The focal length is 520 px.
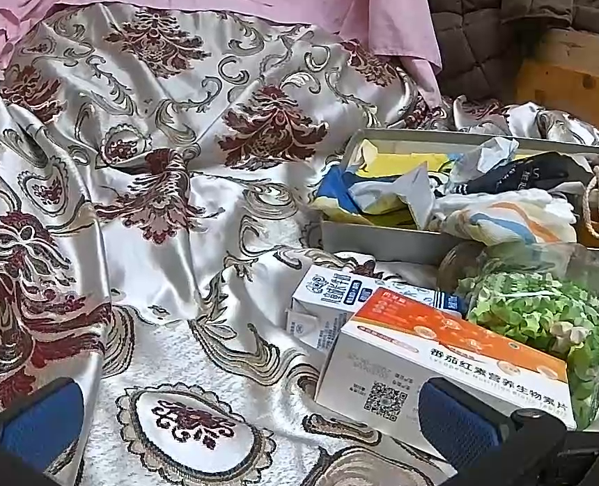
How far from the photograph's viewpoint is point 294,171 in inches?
24.52

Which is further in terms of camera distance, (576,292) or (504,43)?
(504,43)

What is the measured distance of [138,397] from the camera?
8.61 inches

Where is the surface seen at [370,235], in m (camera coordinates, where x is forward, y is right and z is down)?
(0.449, 0.062, -0.006)

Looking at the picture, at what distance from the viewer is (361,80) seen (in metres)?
0.796

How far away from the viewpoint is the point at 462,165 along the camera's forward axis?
0.535m

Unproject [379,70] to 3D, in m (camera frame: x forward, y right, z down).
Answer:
(0.841, 0.138, -0.289)

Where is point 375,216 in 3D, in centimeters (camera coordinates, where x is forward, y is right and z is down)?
(51.5, 7.5, -2.6)

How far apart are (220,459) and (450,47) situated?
904 millimetres

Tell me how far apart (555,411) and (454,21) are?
2.833ft

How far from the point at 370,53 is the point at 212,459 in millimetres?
805

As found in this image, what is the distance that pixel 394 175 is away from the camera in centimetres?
60.4

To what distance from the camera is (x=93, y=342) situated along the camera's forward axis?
0.759ft

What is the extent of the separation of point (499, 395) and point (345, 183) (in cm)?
34.7

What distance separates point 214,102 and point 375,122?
24.1 centimetres

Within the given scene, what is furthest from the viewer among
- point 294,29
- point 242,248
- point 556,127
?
point 294,29

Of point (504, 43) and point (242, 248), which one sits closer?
point (242, 248)

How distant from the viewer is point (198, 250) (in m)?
0.400

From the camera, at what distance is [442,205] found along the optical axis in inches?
16.78

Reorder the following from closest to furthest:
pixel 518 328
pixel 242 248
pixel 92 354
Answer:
pixel 92 354
pixel 518 328
pixel 242 248

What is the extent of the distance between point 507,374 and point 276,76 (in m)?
0.581

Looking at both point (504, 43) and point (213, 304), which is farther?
point (504, 43)

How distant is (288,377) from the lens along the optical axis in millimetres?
271
